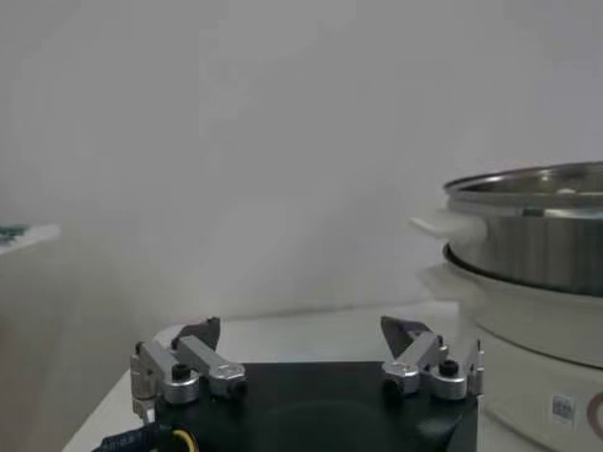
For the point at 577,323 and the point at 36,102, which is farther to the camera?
the point at 36,102

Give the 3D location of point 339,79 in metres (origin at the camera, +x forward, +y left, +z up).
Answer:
(0.654, -0.060, 0.234)

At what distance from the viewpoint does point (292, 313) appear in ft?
2.307

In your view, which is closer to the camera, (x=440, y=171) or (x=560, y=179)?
(x=560, y=179)

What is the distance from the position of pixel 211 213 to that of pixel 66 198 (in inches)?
10.11

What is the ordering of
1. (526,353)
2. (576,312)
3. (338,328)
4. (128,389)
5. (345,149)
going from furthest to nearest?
1. (345,149)
2. (338,328)
3. (128,389)
4. (526,353)
5. (576,312)

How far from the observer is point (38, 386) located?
0.731 metres

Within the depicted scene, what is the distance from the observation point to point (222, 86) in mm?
655

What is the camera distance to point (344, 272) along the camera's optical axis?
700mm

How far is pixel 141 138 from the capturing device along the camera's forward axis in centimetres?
66.7

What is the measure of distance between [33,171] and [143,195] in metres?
0.198

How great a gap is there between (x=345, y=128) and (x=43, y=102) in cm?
50.9

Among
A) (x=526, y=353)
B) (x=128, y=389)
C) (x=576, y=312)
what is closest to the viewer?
(x=576, y=312)

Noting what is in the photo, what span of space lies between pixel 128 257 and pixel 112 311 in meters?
0.107

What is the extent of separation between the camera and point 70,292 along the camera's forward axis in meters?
0.704

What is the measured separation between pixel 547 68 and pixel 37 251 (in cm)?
90.1

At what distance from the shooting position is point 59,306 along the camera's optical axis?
0.708 metres

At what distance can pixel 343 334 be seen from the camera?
1.963 feet

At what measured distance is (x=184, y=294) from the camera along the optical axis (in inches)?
27.79

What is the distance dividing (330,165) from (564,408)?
455mm

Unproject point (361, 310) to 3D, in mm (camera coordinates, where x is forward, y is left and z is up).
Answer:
(690, -101, -142)

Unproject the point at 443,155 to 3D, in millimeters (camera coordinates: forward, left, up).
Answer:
(671, -229, 114)

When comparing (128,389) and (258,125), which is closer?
(128,389)
